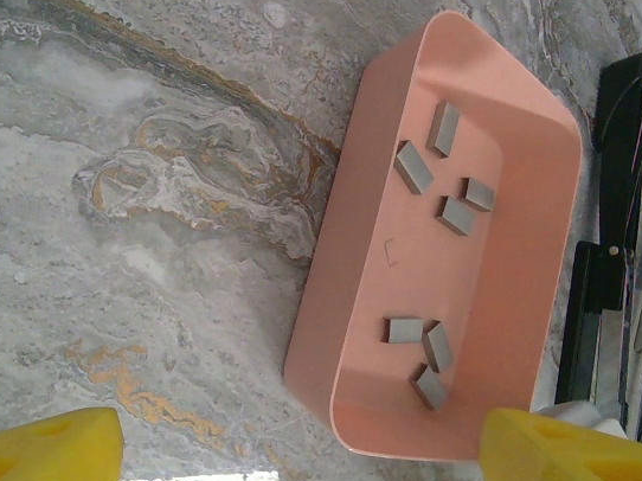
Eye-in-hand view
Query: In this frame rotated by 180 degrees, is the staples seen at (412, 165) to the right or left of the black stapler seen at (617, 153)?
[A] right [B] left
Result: [A] right
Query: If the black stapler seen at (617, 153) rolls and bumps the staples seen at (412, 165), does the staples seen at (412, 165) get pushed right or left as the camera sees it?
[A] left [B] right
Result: [A] left
